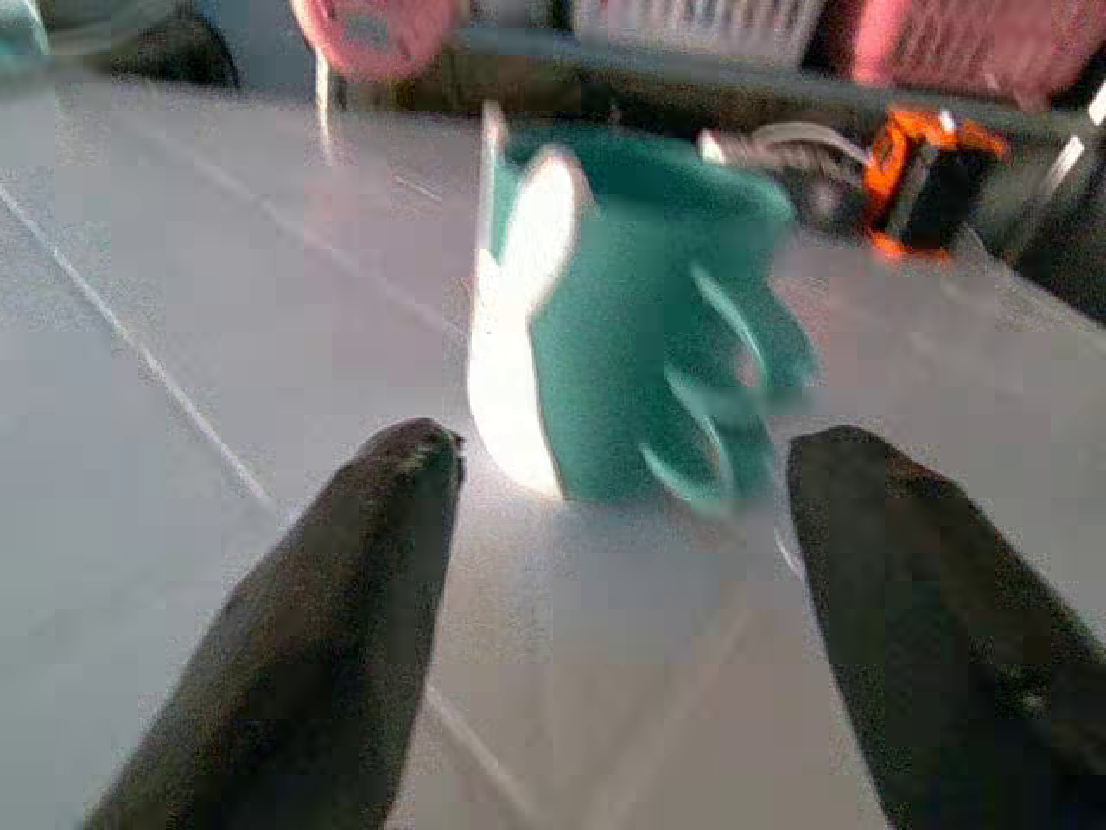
**Question:** What's the minimum gripper opening that fits around the teal plastic mug at pixel x=624, y=298?
**Answer:** 0.09 m

**Question:** What distance is the teal plastic mug at pixel x=624, y=298 from the camera at?
**Answer:** 0.17 m

